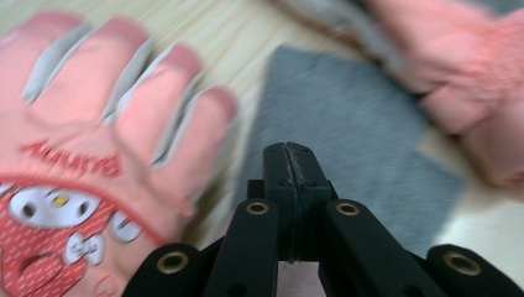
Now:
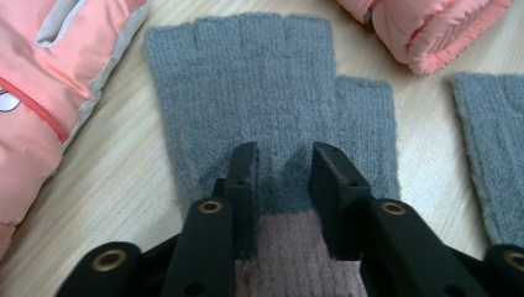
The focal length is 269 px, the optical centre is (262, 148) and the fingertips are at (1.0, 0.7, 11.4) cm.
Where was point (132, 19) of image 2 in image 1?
[227, 131]
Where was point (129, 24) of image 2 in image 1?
[224, 137]
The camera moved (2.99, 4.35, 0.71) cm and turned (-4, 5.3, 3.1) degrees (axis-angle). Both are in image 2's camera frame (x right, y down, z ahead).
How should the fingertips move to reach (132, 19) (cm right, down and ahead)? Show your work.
In image 1: (227, 131)
Lens distortion: small
Without the rotation = (227, 131) rotated by (4, -5.3, -3.1) degrees = (200, 114)
Shift in y = 114 - 19 = 95 px
Pixels from centre = 114 - 148 = -34 px
Depth = (focal length * move down - pixels from centre * move ahead) / shift = (269 * 4.35 - (-34) * 0.71) / 95 = (1170.15 - (-24.14)) / 95 = 1194.29 / 95 = 12.6 cm
Right of the camera = (x - centre x) * depth / focal length = (132 - 262) * 12.6 / 269 = -6.1 cm
Down from the camera = (y - centre y) * depth / focal length = (19 - 148) * 12.6 / 269 = -6.0 cm
Offset = (right, down, depth) - fingertips = (-6.1, -6.0, 12.6) - (1.0, 0.7, 11.4) = (-7.1, -6.7, 1.2) cm
Is that point where the fingertips would close? no
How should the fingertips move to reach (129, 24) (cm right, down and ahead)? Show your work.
In image 1: (224, 137)
Lens distortion: small
Without the rotation = (224, 137) rotated by (4, -5.3, -3.1) degrees = (197, 121)
Shift in y = 121 - 24 = 97 px
Pixels from centre = 121 - 148 = -27 px
Depth = (focal length * move down - pixels from centre * move ahead) / shift = (269 * 4.35 - (-27) * 0.71) / 97 = (1170.15 - (-19.17)) / 97 = 1189.32 / 97 = 12.3 cm
Right of the camera = (x - centre x) * depth / focal length = (129 - 262) * 12.3 / 269 = -6.1 cm
Down from the camera = (y - centre y) * depth / focal length = (24 - 148) * 12.3 / 269 = -5.7 cm
Offset = (right, down, depth) - fingertips = (-6.1, -5.7, 12.3) - (1.0, 0.7, 11.4) = (-7.1, -6.4, 0.9) cm
Is that point where the fingertips would close? no
